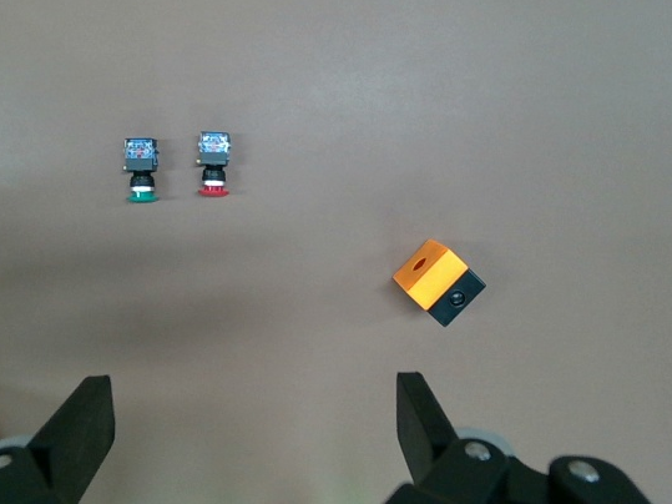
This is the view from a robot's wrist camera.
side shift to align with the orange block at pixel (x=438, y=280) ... 193mm right
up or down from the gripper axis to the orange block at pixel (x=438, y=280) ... down
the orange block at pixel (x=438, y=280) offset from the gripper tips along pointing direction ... 396mm
